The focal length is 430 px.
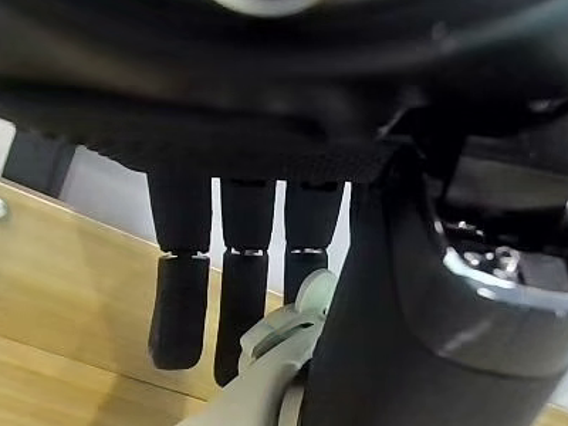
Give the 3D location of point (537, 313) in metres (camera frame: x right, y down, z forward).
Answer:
(0.031, 0.012, 0.050)

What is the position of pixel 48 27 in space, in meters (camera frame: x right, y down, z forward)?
(-0.026, -0.020, 0.051)

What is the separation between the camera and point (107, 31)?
5.1 centimetres

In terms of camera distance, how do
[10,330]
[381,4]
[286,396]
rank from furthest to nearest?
[10,330] > [286,396] > [381,4]

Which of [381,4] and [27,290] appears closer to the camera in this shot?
[381,4]

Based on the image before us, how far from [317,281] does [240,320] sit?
4.6 centimetres

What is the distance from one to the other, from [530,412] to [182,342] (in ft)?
0.39

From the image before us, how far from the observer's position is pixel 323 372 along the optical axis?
2.76 inches

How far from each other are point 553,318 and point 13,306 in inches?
11.58

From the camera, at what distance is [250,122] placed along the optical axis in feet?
0.20

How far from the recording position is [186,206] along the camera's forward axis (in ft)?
0.45

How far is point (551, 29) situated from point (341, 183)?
8.5 centimetres

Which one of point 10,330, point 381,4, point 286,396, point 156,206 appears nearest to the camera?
point 381,4

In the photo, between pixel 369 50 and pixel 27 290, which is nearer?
pixel 369 50

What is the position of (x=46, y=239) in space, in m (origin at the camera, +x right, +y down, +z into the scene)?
(-0.143, 0.017, 0.265)

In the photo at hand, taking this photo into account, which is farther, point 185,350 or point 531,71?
point 185,350

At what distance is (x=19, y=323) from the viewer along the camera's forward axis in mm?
265

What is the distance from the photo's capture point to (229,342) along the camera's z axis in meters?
0.17

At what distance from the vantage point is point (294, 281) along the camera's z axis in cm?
15.9

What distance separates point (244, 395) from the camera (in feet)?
0.29

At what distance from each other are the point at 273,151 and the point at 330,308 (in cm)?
2.7

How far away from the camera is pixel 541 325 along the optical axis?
0.05m
